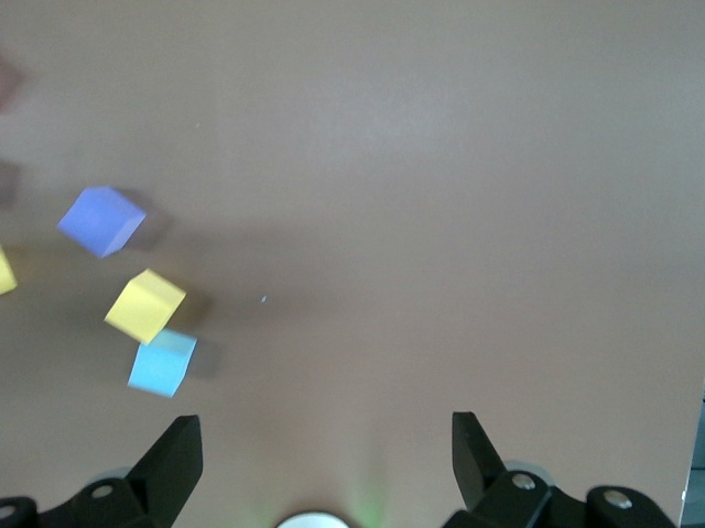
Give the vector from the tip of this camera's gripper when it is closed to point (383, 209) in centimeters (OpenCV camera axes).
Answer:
(5.1, -13.8, 42.8)

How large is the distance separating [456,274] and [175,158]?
1.369ft

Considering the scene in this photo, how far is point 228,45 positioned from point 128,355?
44.6cm

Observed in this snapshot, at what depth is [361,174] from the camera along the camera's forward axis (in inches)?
22.76

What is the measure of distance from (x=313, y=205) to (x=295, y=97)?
0.140 metres

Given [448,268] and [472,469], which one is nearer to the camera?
[472,469]

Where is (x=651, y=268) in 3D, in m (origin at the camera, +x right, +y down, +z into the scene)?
(0.457, 0.005, 0.651)

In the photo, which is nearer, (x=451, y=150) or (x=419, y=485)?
(x=451, y=150)

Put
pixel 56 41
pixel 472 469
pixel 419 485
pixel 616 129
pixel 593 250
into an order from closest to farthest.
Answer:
pixel 472 469, pixel 56 41, pixel 616 129, pixel 593 250, pixel 419 485

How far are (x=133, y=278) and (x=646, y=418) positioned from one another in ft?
2.723

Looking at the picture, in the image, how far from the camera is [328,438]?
26.32 inches

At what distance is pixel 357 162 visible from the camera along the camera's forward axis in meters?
0.573

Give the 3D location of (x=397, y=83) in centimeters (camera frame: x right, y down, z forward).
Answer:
(5.5, -23.9, 55.4)

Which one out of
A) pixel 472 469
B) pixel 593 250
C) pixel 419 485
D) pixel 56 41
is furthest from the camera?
pixel 419 485

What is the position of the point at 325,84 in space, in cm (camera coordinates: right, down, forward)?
(-3.8, -23.4, 54.7)

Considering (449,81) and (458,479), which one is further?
(449,81)

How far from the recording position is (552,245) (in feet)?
2.058

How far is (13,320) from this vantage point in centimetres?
58.2

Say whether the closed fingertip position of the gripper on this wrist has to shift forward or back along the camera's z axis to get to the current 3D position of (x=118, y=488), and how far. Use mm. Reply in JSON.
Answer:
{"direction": "back", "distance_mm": 60}

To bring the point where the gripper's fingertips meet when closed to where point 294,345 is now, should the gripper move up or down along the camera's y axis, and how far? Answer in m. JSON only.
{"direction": "down", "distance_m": 0.058}

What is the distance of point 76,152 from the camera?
1.772ft

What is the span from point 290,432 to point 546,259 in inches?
18.58

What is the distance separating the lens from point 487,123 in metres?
0.577

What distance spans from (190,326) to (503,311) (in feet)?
1.520

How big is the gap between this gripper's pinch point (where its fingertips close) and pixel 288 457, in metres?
0.569

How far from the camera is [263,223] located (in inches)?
22.91

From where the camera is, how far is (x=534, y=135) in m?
0.587
